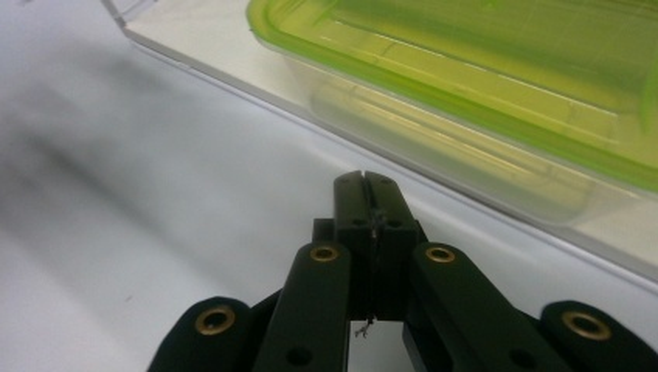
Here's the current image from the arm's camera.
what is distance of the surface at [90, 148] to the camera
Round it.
18 cm
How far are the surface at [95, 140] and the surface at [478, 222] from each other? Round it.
20 cm
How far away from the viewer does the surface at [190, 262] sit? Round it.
14 cm
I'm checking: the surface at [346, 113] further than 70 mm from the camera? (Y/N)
Y
